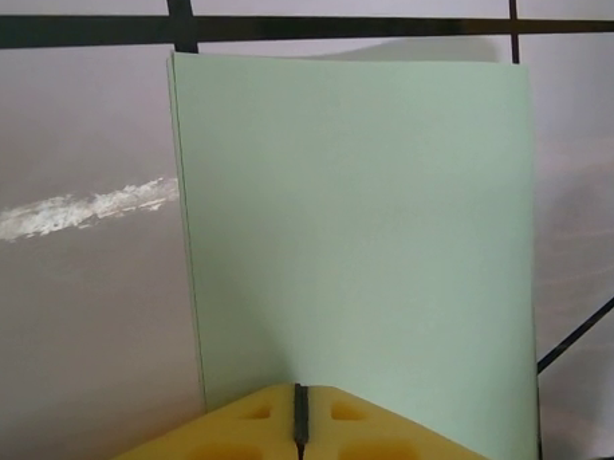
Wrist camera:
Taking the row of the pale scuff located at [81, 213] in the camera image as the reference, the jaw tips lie below it.
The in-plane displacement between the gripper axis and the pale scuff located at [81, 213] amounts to 3 cm to the left and 4 cm up.
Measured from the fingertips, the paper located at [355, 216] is 4 cm away.
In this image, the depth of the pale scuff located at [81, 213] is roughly 7 cm.
